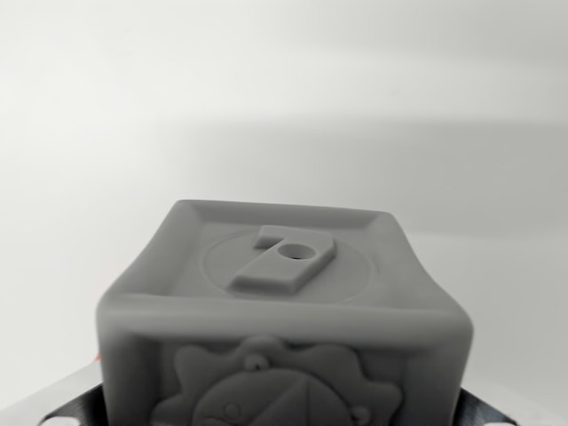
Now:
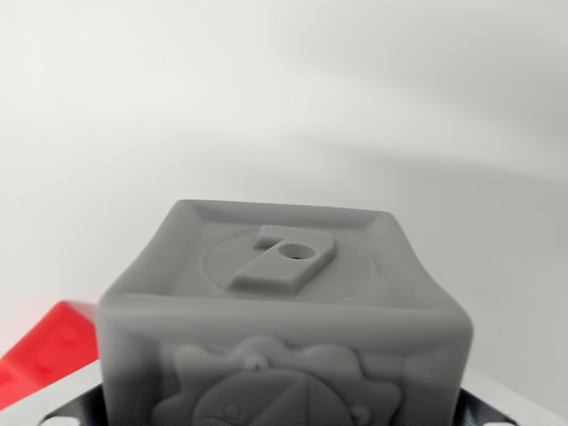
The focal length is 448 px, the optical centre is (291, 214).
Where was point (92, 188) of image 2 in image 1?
[163, 152]
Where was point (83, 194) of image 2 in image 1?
[156, 160]
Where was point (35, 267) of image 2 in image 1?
[125, 239]
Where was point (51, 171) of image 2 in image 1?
[122, 144]
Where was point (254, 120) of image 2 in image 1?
[298, 50]
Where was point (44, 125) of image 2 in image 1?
[109, 101]
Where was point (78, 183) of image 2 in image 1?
[149, 150]
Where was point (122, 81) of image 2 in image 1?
[170, 42]
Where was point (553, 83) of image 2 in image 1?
out of view
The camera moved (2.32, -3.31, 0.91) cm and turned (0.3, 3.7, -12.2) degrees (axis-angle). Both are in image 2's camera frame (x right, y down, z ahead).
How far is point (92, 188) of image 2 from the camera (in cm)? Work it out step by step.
Match in image 1: (163, 152)
Lens distortion: small
With the camera's turn undone = (163, 152) rotated by (-0.3, -3.7, 12.2) degrees = (148, 124)
Shift in y = 124 − 188 = -64 px
Pixels from centre = 124 − 214 = -90 px
Depth = (focal length × move down − pixels from centre × move ahead) / shift = (448 × (-3.31) − (-90) × 0.91) / (-64) = (-1482.88 − (-81.9)) / (-64) = -1400.98 / (-64) = 21.9 cm
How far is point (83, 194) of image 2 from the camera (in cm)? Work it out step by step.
Match in image 1: (156, 160)
Lens distortion: small
With the camera's turn undone = (156, 160) rotated by (-0.3, -3.7, 12.2) degrees = (139, 130)
Shift in y = 130 − 194 = -64 px
Pixels from centre = 130 − 214 = -84 px
Depth = (focal length × move down − pixels from centre × move ahead) / shift = (448 × (-3.31) − (-84) × 0.91) / (-64) = (-1482.88 − (-76.44)) / (-64) = -1406.44 / (-64) = 22.0 cm
